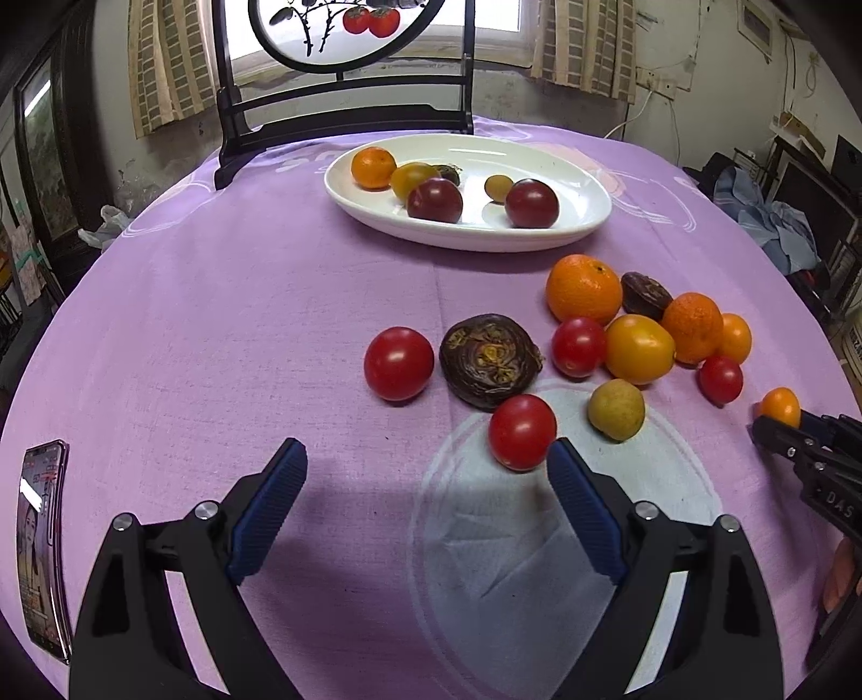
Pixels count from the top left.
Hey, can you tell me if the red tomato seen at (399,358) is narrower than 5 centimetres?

yes

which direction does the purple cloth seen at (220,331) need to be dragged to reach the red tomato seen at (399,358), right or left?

right

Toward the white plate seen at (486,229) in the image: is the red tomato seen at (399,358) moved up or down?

up

